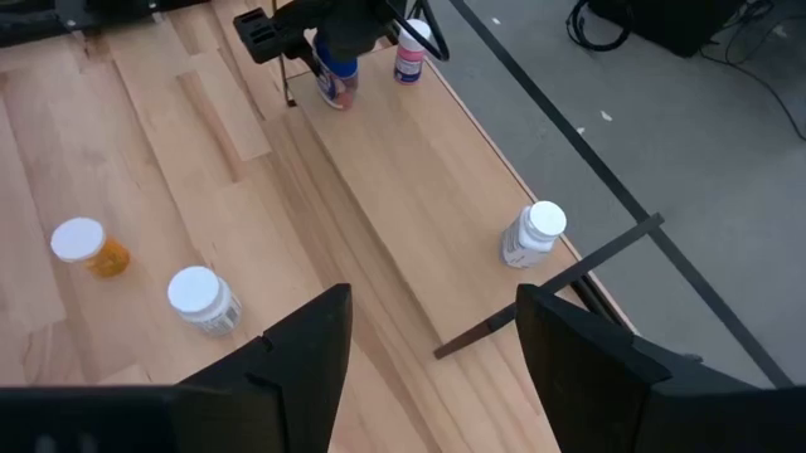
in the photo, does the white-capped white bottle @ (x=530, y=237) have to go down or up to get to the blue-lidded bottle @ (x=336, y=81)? up
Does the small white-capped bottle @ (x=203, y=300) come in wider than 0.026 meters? yes
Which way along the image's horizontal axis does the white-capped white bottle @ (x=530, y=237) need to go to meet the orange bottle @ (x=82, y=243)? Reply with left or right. left
